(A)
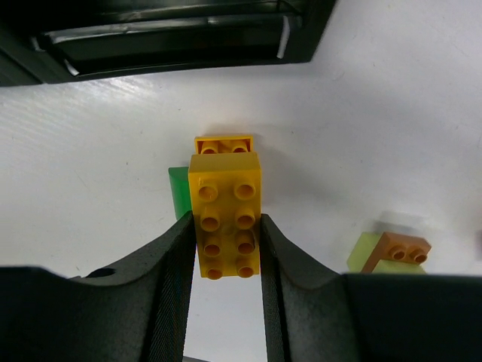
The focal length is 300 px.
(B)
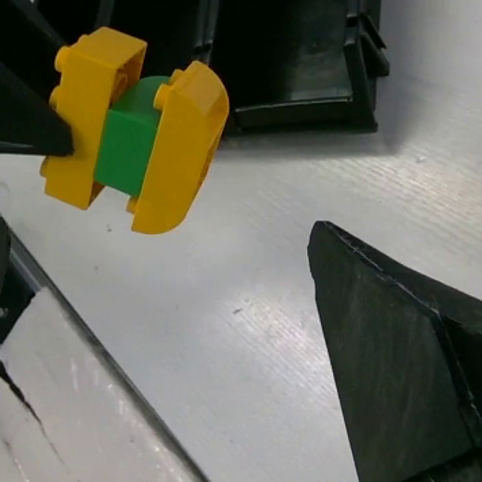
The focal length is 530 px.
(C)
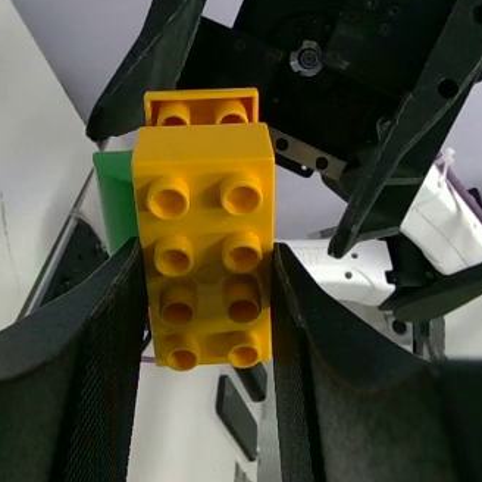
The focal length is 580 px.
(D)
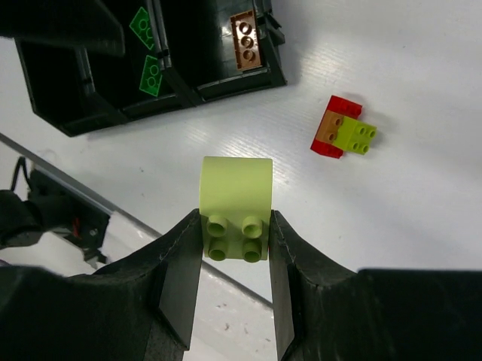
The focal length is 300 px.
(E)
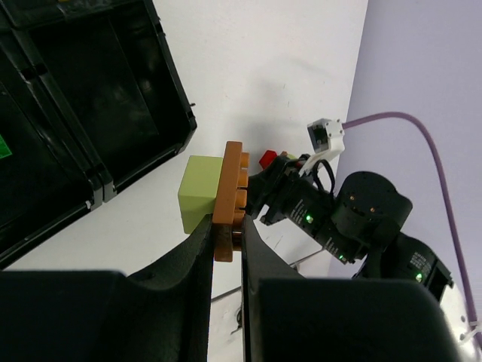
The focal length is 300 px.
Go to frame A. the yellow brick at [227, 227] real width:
29 mm
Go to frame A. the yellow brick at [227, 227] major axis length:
61 mm
